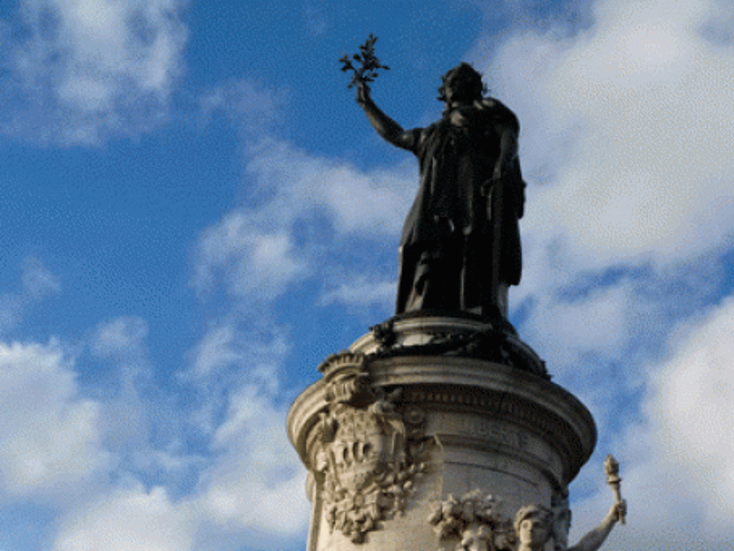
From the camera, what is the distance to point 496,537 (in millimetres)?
11850

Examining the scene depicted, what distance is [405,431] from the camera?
12.7 m

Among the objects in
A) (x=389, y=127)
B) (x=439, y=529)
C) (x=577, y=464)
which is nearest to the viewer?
(x=439, y=529)

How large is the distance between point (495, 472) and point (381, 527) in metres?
1.40

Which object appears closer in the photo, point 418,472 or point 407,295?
point 418,472

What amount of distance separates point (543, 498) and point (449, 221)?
14.6 feet

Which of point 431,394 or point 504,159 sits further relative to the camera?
point 504,159

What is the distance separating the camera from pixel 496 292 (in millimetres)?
15360

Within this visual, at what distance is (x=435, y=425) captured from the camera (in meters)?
12.8

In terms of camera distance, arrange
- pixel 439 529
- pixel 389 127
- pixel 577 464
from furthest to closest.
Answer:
1. pixel 389 127
2. pixel 577 464
3. pixel 439 529

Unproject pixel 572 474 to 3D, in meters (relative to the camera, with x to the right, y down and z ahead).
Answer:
(2.55, 2.46, 14.12)

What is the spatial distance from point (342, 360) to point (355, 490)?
5.06 feet

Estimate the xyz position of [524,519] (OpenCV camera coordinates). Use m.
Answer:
(1.63, 2.53, 11.82)

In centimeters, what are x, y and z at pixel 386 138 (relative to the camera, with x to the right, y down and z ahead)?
(30, -213, 1789)

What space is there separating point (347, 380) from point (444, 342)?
1.37 meters

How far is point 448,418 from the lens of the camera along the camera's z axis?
12.9 metres

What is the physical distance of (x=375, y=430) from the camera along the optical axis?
1277cm

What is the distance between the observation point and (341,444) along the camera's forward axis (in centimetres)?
1294

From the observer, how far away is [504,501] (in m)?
12.3

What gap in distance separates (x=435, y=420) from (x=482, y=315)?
92.8 inches

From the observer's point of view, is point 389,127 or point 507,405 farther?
point 389,127

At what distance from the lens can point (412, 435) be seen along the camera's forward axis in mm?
12725

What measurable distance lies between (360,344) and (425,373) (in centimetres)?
180
